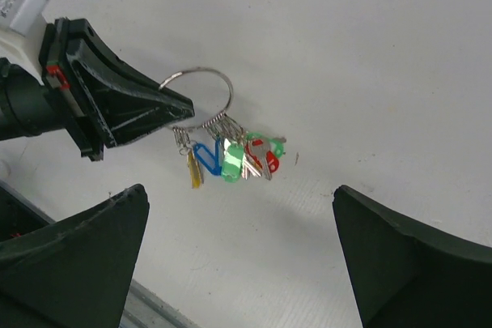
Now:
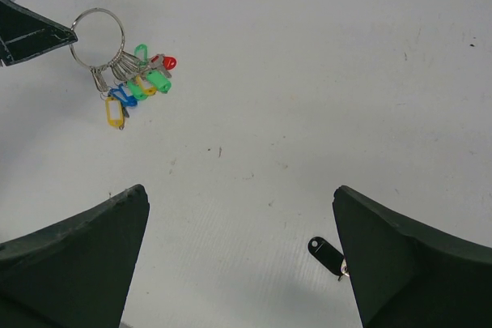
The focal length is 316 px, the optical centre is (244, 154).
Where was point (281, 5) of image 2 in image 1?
out of view
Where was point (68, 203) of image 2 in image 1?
[126, 184]
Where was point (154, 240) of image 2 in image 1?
[219, 241]
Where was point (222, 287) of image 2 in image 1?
[288, 304]
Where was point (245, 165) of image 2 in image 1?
[324, 180]
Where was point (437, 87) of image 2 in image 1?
out of view
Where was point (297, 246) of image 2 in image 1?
hidden
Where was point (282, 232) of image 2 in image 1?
hidden
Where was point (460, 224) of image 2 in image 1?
out of view
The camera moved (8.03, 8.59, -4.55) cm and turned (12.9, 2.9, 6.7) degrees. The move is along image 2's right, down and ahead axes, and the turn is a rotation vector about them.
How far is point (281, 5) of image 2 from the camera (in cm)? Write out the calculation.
Match in image 1: out of view, so can't triangulate
Depth by eye ≈ 47.6 cm
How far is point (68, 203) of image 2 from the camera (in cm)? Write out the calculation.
Match in image 1: (126, 184)
Lens distortion: small
Corrected for the turn = (126, 184) rotated by (-12.9, -2.9, -6.7) degrees = (109, 276)
Disparity in y = 276 - 203 = 73 px
Pixels from centre = 276 - 154 = 122 px
Depth = (focal length × move down - pixels from centre × move ahead) / disparity = (316 × 8.59 - 122 × (-4.55)) / 73 = (2714.44 - (-555.1)) / 73 = 3269.54 / 73 = 44.8 cm
